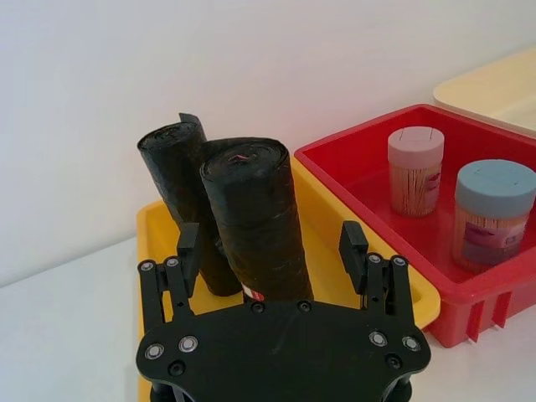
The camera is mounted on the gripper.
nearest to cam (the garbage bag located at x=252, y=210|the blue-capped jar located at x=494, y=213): garbage bag
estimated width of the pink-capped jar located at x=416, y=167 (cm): 4.4
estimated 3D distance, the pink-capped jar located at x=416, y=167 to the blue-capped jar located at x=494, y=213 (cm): 8.0
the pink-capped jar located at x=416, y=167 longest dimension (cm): 8.5
